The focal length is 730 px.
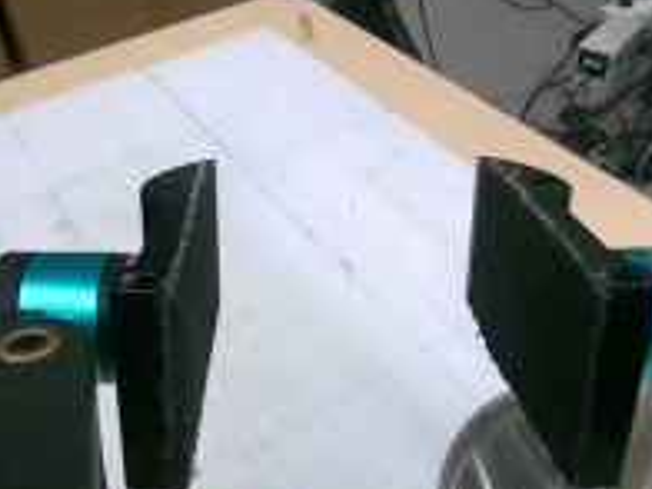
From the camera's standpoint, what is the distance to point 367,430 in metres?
0.358

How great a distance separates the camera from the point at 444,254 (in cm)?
44.4

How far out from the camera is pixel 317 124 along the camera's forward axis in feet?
1.830

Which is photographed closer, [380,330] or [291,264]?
[380,330]

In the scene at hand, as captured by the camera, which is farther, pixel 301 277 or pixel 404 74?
pixel 404 74

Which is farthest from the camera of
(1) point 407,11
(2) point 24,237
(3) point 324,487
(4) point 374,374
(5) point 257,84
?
(1) point 407,11

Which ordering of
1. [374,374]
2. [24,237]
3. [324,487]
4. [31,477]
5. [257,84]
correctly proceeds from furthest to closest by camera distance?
[257,84] → [24,237] → [374,374] → [324,487] → [31,477]

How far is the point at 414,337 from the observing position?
0.399 m

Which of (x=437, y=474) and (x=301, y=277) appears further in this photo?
(x=301, y=277)

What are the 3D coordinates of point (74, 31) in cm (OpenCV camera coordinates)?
(-69.1, -58.6, 190.8)

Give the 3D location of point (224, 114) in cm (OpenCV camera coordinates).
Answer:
(-8.2, -10.5, 57.5)

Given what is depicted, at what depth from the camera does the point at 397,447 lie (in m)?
0.351

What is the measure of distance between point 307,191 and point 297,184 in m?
0.011

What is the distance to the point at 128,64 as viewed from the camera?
677 millimetres

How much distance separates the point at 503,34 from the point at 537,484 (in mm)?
1935

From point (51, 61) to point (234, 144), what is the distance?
159.8cm

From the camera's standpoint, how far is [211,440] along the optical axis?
0.356 metres

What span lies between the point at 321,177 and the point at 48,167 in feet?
0.683

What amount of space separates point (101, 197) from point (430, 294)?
0.787ft

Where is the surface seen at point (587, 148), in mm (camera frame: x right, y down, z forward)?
(565, -213, 1604)

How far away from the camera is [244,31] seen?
723mm

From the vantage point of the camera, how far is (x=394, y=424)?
1.180ft

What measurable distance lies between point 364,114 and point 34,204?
10.08 inches
